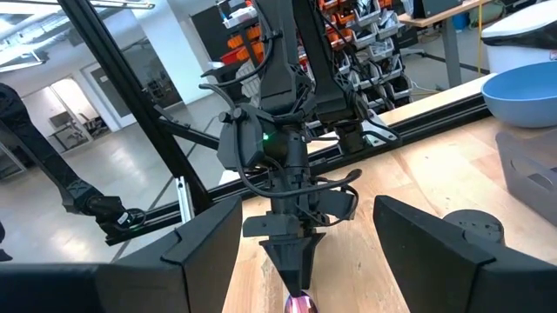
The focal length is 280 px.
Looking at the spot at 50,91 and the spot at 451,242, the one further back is the spot at 50,91.
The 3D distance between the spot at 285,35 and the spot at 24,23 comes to 557.2 centimetres.
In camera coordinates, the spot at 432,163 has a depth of 48.9 centimetres.
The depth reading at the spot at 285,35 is 38.0 centimetres.
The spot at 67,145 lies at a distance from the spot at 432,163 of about 590.6 centimetres.
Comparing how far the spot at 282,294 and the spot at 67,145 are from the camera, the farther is the spot at 67,145.
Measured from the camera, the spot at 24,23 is 408.7 centimetres away.
